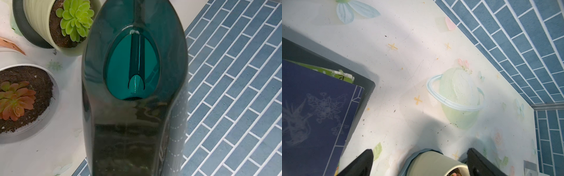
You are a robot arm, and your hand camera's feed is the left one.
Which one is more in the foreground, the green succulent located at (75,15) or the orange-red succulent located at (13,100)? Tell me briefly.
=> Should be the orange-red succulent.
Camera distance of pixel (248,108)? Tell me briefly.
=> Close to 637 mm.
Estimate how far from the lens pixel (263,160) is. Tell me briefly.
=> 573 mm from the camera.
